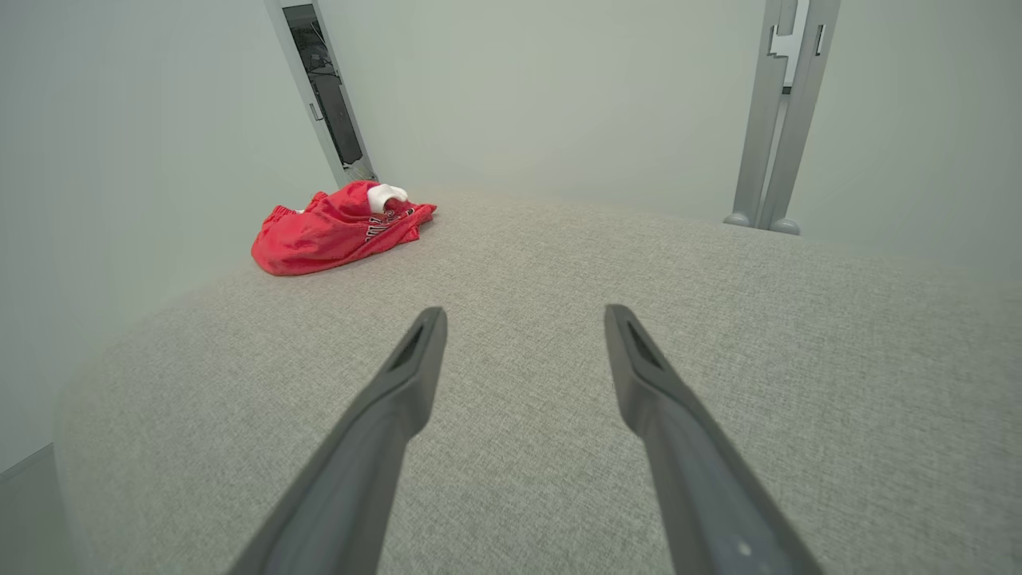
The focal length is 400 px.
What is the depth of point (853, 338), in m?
0.221
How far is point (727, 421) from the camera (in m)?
0.190
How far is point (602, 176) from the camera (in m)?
0.756
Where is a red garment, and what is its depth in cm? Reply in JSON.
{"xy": [310, 242], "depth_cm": 37.3}
